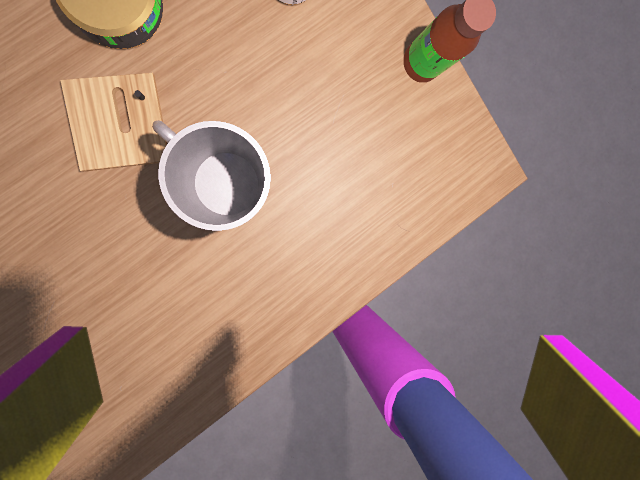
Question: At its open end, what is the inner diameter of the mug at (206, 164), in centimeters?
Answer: approx. 7 centimeters

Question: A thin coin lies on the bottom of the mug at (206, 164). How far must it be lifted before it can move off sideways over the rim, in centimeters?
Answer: approx. 10 centimeters

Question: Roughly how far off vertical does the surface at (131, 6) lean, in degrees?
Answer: approx. 90 degrees

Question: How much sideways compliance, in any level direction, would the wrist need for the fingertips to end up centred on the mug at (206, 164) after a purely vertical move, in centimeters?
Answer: approx. 8 centimeters

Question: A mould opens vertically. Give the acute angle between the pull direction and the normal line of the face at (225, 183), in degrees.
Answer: approx. 0 degrees

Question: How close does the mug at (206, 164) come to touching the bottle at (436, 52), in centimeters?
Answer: approx. 19 centimeters

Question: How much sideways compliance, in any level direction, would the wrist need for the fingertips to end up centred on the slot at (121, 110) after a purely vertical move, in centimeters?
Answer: approx. 19 centimeters

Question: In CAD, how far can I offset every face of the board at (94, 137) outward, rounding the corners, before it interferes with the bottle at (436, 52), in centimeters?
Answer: approx. 26 centimeters

